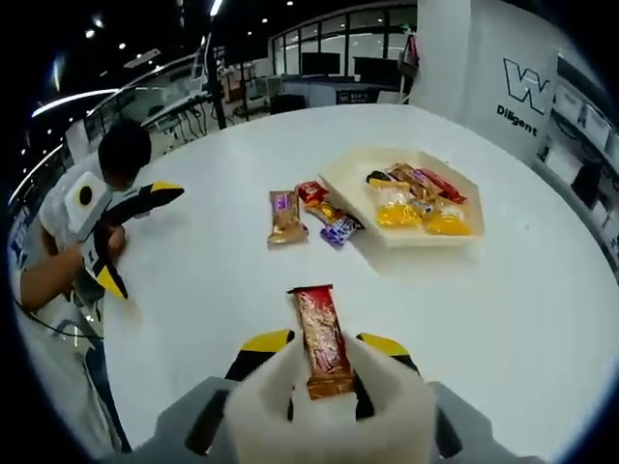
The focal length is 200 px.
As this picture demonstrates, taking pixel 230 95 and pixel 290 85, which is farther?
pixel 230 95

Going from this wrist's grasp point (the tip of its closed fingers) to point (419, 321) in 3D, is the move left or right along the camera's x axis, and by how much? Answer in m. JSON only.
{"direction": "right", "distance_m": 0.070}

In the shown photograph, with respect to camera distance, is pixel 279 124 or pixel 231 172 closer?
pixel 231 172

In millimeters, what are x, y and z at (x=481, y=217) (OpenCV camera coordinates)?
(183, -28, 181)

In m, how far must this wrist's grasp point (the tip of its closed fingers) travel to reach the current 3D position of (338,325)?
0.008

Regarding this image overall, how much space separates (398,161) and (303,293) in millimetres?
262

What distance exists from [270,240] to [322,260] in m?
0.054

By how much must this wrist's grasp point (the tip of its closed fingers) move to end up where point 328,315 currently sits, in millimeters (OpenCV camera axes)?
(-7, -3, 11)

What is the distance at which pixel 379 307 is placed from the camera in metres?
0.158

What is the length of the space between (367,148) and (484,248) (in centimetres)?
22.3

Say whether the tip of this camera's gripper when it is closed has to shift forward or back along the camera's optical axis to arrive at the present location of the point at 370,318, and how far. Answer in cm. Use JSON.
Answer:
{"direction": "forward", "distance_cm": 2.4}

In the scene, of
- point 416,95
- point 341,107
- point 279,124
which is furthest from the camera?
point 416,95

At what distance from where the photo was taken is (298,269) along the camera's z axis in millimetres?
184

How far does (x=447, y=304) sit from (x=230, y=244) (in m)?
0.224

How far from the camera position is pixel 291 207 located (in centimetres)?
21.0

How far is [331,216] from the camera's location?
215 millimetres

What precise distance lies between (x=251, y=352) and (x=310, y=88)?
2.498m

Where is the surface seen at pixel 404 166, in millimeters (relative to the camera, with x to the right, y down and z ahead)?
(119, -108, 263)

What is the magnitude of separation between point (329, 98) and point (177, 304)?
2.207 m

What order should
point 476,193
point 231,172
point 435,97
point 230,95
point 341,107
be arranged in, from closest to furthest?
point 476,193
point 231,172
point 341,107
point 435,97
point 230,95

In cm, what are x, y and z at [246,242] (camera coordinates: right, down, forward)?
(-7.9, 0.0, 20.5)

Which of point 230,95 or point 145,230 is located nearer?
point 145,230

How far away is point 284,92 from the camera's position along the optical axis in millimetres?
2237

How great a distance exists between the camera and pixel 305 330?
0.131 metres

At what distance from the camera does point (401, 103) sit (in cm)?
193.0

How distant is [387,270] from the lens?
18.2 cm

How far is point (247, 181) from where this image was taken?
283 mm
